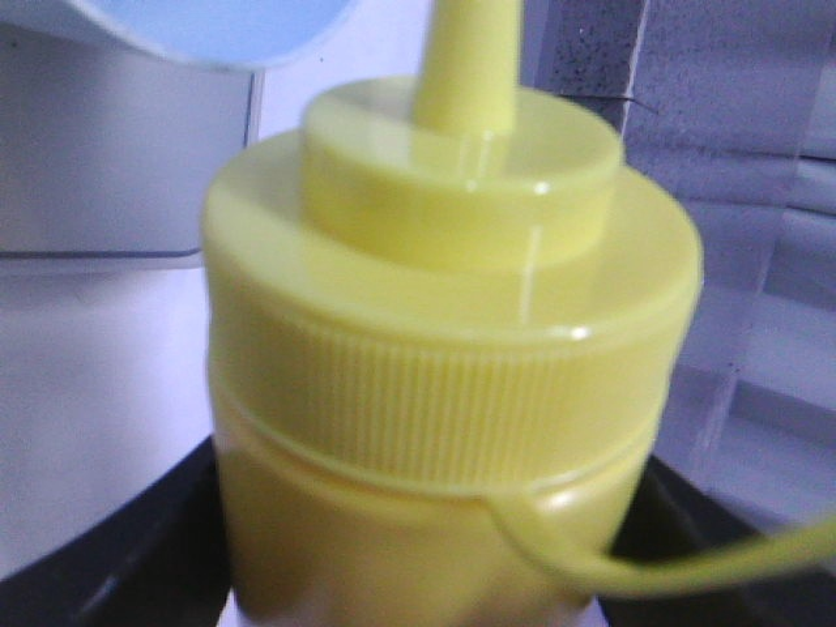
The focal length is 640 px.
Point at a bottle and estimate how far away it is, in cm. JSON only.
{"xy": [453, 290], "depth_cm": 6.4}
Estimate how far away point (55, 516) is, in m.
0.221
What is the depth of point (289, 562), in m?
0.075
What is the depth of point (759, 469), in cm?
86.0
